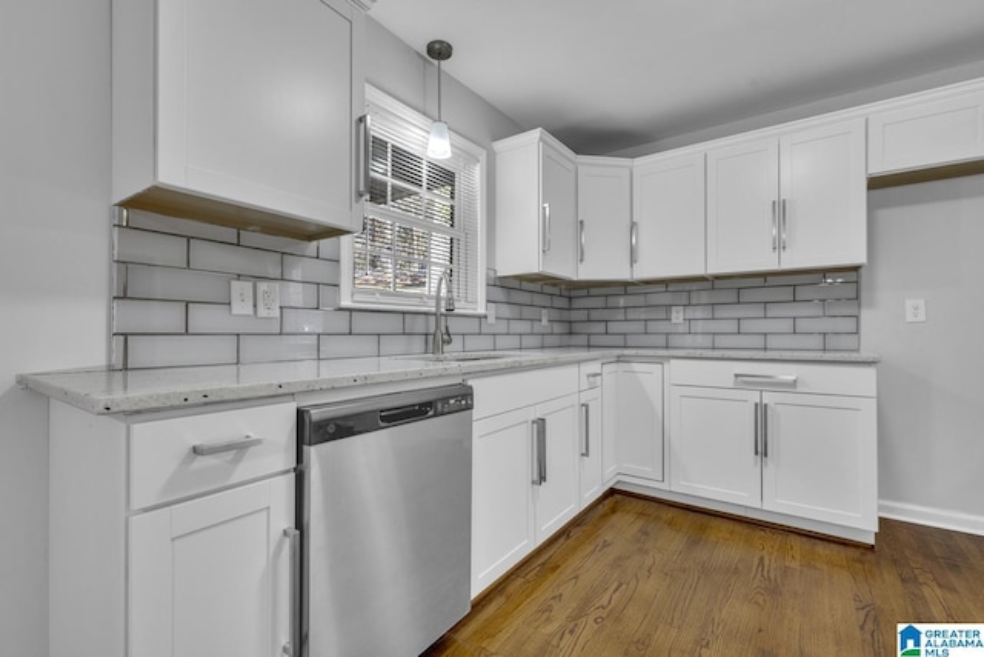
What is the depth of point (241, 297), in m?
1.58
